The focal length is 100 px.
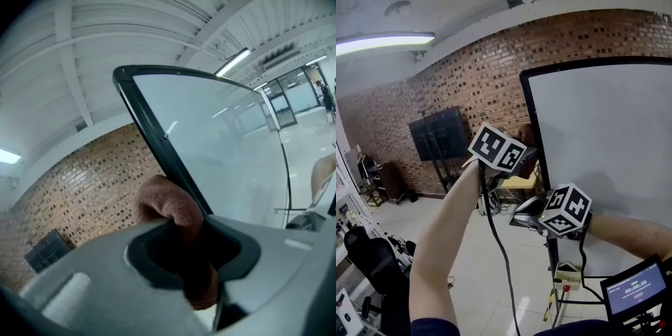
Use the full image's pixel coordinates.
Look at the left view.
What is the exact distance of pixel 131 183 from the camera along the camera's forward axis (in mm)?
1514

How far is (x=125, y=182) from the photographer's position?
58.33 inches

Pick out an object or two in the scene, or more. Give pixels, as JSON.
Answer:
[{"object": "cloth", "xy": [170, 203]}]

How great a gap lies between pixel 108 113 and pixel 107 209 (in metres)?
1.461

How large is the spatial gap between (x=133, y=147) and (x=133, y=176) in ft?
1.478

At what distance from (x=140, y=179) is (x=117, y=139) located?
72.3cm

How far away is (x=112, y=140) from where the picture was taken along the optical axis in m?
1.465

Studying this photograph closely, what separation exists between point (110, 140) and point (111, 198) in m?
0.869

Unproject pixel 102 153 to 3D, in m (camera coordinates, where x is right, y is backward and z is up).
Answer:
(-0.980, -1.393, 0.205)

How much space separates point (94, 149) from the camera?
53.16 inches

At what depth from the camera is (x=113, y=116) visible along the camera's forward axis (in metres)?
1.462

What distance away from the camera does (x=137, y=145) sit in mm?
1622

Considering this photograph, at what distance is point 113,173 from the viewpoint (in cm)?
143.2

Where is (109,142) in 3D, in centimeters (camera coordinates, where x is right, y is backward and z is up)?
(-91.4, -144.6, 39.1)

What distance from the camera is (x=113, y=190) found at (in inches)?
55.21
